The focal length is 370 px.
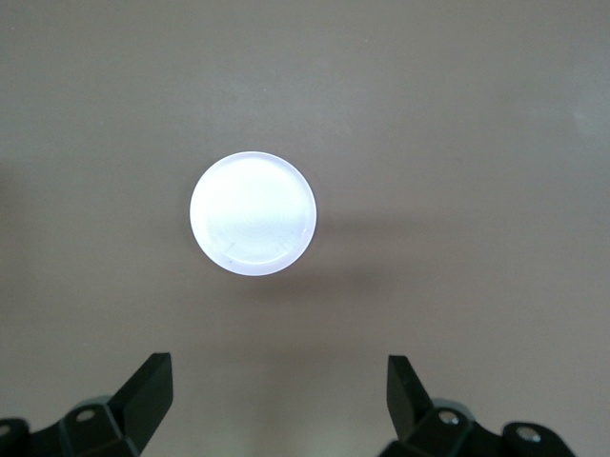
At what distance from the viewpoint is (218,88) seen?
0.529 metres

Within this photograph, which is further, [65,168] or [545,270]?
[545,270]

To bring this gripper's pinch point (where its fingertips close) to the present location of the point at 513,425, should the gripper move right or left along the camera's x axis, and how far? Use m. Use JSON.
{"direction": "right", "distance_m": 0.067}

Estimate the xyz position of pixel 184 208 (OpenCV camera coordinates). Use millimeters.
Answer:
(-186, -33, 558)

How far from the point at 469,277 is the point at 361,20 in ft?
1.387

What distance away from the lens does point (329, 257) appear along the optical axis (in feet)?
1.896

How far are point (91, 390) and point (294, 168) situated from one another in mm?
495

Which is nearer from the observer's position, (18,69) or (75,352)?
(18,69)

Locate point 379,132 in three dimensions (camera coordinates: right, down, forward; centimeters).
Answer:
(10.8, -14.5, 54.7)

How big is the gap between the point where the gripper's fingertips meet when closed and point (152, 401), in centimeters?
5.5

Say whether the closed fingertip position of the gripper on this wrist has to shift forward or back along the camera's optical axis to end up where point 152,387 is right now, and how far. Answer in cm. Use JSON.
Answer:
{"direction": "back", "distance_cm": 3.2}

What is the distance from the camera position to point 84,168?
542 mm

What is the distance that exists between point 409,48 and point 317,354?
491 millimetres

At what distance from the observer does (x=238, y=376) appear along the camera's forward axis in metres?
0.608

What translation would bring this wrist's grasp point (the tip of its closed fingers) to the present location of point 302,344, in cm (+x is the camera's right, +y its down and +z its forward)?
(0.3, 12.7, 43.8)

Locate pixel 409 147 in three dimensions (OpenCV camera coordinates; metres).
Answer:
(0.153, -0.125, 0.552)

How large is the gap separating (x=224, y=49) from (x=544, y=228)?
56.0cm

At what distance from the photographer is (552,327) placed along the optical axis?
0.609 m

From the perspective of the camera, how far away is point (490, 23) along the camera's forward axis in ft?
1.724

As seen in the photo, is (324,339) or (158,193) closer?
(158,193)

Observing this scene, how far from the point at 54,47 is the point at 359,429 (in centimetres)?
75.7

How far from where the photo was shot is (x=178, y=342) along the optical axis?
1.952 ft

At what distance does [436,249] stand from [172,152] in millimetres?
430

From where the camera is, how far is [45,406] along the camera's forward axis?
0.606 meters

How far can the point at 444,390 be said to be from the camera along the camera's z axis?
62.0cm
